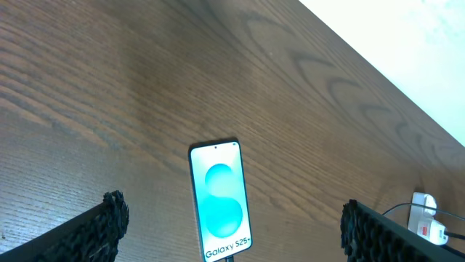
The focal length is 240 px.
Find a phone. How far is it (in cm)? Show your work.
Pixel: (215, 159)
Edge pixels: (194, 203), (246, 196)
Span in pixels = √((246 − 194)² + (203 − 196)²) = 52 px
Physical span ≈ 7.6 cm
Depth = focal length × physical span / span in pixels = 240 × 7.6 / 52 = 35.1 cm
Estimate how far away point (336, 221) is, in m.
0.439
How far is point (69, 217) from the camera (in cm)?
25.0
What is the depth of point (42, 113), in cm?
24.4
